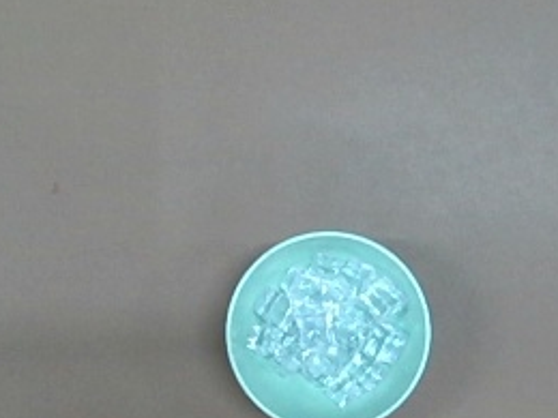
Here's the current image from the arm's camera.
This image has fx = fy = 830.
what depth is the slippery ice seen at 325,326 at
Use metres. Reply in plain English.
From the viewpoint of this photo, the slippery ice seen at 325,326 is 0.574 metres away.
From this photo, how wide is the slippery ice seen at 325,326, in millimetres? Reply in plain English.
In reality, the slippery ice seen at 325,326 is 97 millimetres wide.
